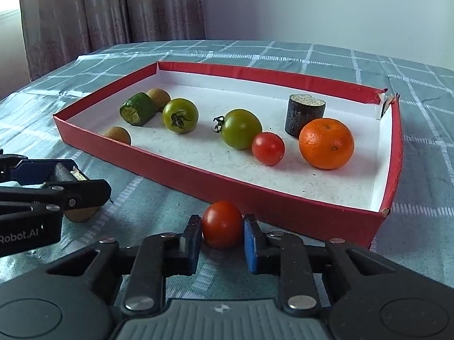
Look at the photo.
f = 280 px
What's the grasp width for the red cherry tomato near <268, 148>, in inches? A rough figure will do. Reply in plain English. -> Around 1 inch, I'd say.
Between the red cherry tomato near <268, 148> and the green tomato near <180, 113>, what's closest to the camera? Reply in plain English. -> Should be the red cherry tomato.
More than 0.7 inches wide: is that true of the green tomato near <180, 113>? Yes or no? -> yes
How far is the orange near <326, 142> from the red cherry tomato near <268, 148>, in inches? A rough figure will do. Reply in plain English. -> Around 2 inches, point to point.
